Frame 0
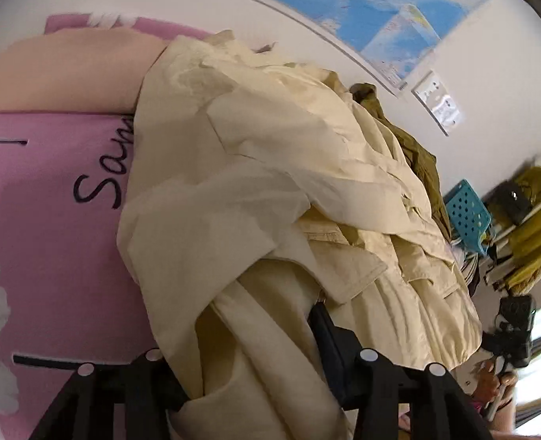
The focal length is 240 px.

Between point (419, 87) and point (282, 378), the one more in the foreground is point (282, 378).
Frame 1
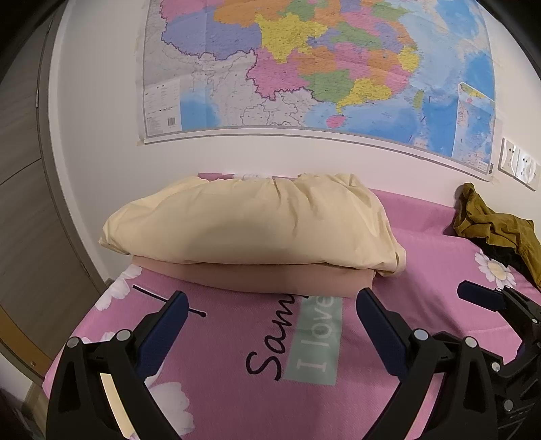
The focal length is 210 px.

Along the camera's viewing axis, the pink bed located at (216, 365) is 15.9 cm out.
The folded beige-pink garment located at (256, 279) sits 22.5 cm from the camera.
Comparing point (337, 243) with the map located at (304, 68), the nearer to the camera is point (337, 243).
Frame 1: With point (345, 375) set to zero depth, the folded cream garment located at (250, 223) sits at 7.6 cm.
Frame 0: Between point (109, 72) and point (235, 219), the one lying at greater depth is point (109, 72).
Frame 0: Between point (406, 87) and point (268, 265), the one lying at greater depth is point (406, 87).
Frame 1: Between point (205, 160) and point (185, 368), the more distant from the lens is point (205, 160).
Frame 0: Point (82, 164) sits 13.7 cm from the camera.
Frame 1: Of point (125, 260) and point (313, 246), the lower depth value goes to point (313, 246).
